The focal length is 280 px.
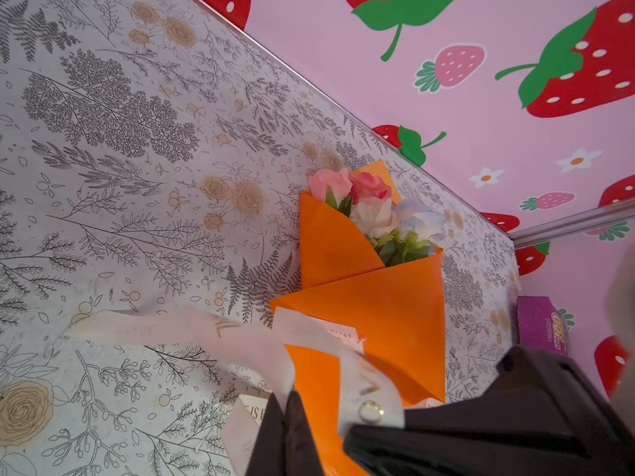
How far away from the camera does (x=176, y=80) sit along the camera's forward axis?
0.324m

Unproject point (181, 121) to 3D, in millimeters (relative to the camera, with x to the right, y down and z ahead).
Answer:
(-161, -127, 312)

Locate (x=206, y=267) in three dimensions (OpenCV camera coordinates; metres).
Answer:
(-0.119, 0.029, 0.282)

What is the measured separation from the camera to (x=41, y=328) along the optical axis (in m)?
0.189

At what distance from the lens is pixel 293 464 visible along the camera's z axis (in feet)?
0.202

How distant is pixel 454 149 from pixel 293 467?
661 mm

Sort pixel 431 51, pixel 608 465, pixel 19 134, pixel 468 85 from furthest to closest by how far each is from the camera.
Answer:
pixel 468 85 → pixel 431 51 → pixel 19 134 → pixel 608 465

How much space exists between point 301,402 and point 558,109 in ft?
2.166

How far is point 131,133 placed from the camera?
10.75 inches

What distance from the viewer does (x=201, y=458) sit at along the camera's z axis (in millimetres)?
231

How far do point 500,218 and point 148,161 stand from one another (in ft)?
2.757

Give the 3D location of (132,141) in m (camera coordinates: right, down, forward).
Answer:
(-0.194, -0.094, 0.271)

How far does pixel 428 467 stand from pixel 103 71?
40.0 centimetres

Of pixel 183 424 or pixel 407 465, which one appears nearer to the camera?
pixel 407 465

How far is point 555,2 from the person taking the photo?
1.346ft

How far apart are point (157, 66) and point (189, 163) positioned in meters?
0.119

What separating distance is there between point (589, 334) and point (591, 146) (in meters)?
0.381

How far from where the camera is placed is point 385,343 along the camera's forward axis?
352 mm

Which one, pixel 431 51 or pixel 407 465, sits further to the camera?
pixel 431 51

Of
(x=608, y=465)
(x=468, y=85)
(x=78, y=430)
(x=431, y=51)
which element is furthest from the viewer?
(x=468, y=85)

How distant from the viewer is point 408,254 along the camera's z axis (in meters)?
0.415

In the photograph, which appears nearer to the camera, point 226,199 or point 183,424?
point 183,424

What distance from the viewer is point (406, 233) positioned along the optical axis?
1.307 ft
